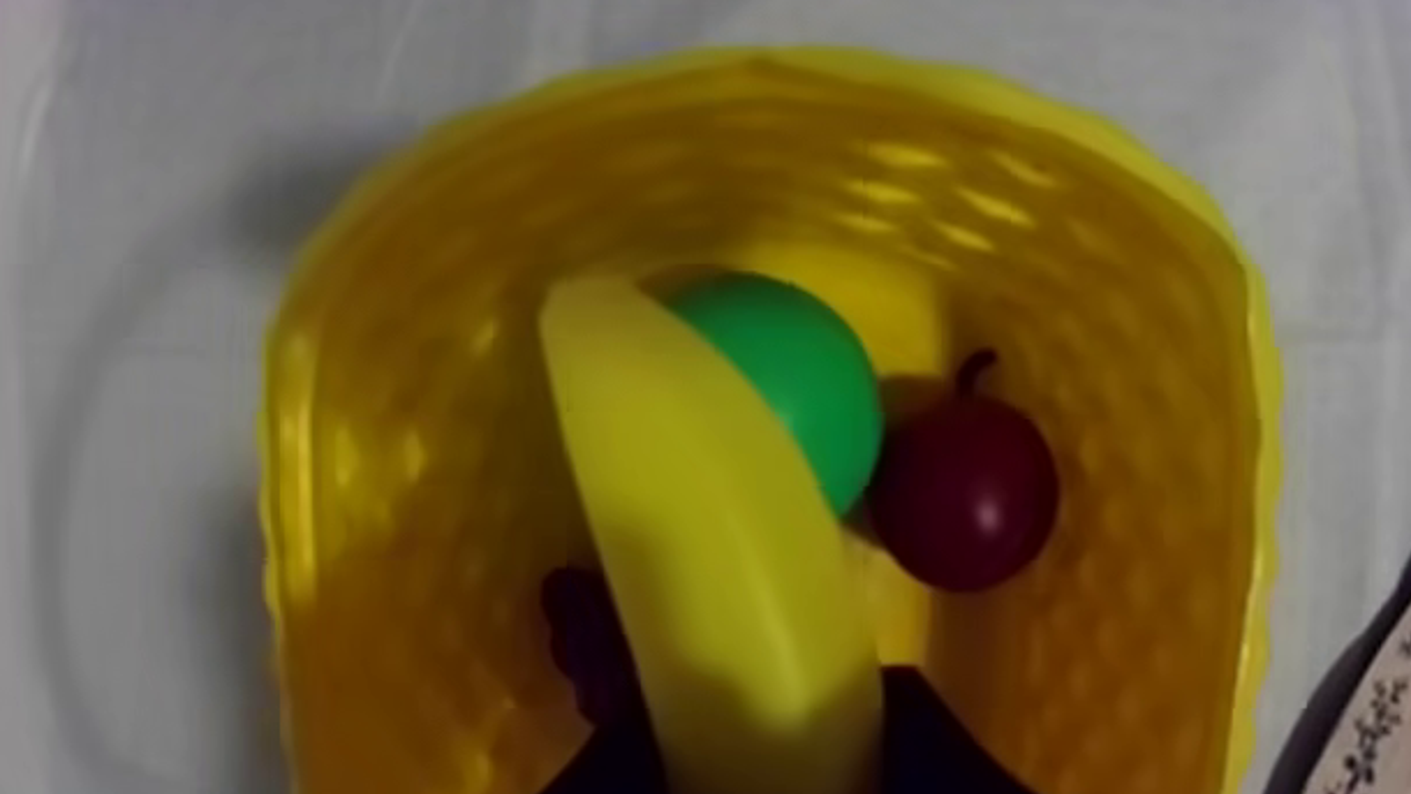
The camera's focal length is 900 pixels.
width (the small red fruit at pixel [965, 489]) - 5 cm
